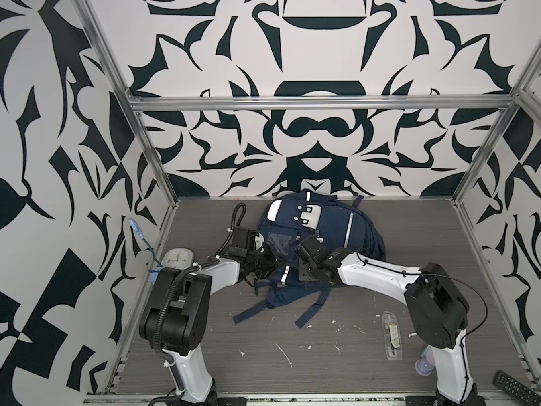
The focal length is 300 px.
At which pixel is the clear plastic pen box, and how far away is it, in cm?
(393, 344), 85.4 cm
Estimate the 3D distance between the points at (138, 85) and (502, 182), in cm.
121.3
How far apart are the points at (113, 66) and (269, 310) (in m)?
0.840
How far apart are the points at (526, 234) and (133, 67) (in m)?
1.274
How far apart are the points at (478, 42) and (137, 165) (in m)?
1.111
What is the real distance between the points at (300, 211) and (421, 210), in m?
0.524
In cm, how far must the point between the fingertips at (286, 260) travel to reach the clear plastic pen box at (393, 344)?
39.9
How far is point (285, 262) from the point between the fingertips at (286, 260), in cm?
2.1
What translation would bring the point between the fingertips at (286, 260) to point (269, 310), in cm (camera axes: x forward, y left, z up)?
-4.6, 5.0, -14.9
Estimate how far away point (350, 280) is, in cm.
67.2
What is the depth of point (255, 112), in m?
1.007
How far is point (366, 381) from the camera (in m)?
0.809
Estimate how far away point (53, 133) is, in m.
0.697
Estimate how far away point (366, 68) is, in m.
0.893
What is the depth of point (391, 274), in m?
0.584
